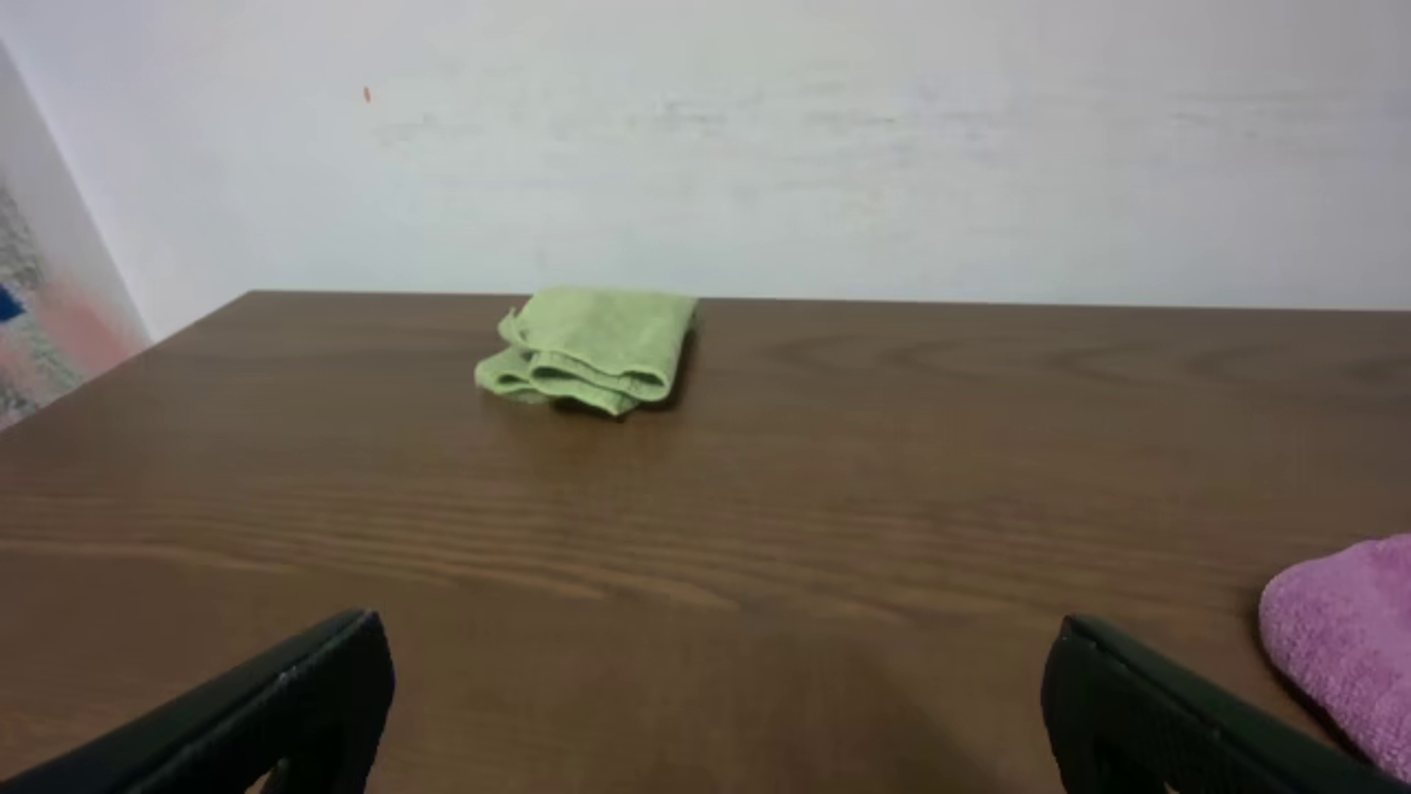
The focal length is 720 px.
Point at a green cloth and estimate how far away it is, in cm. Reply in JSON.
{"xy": [596, 338], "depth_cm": 48.3}
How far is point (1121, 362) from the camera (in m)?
0.504
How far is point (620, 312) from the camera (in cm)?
51.8
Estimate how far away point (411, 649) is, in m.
0.313
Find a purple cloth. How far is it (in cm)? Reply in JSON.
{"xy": [1334, 605], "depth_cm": 30.8}
